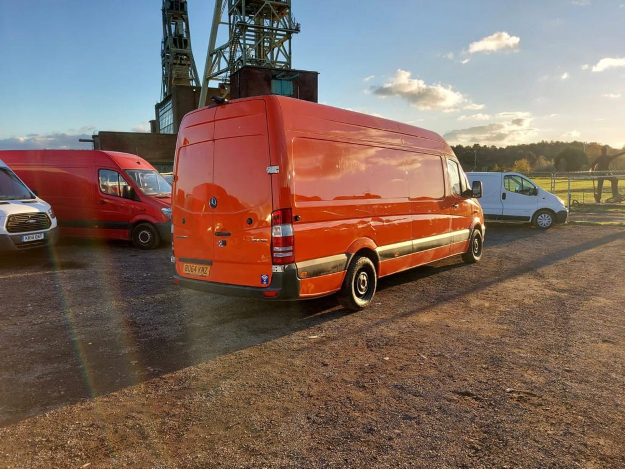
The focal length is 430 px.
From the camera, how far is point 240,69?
3878 cm

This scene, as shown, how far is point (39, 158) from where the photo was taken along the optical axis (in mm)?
11586

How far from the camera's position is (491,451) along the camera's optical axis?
2650 mm

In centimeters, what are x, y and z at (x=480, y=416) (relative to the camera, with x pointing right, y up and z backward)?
(120, -130, -306)

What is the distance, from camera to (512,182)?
47.5 feet

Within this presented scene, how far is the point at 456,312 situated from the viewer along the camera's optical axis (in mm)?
5531

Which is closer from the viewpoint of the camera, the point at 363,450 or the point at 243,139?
the point at 363,450

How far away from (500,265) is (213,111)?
639 centimetres

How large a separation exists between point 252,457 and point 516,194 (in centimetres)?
1421

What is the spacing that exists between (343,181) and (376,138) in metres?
1.11

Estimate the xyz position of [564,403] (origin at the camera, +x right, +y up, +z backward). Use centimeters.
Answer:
(189, -127, -322)

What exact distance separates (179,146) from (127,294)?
2552 millimetres

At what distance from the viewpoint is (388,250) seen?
237 inches

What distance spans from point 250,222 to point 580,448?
11.3 ft

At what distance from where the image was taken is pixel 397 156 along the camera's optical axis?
6.35 metres

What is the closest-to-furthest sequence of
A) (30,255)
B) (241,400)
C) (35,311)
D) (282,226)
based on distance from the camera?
(241,400) → (282,226) → (35,311) → (30,255)

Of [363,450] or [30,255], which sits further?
[30,255]

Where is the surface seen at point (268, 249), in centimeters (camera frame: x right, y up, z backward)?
(-48, -16, -462)

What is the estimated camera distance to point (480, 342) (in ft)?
14.6

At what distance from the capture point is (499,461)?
2.55 meters

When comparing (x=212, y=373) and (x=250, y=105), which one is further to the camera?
(x=250, y=105)

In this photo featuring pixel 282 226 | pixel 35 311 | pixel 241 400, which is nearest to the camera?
pixel 241 400

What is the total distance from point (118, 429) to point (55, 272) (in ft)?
21.3
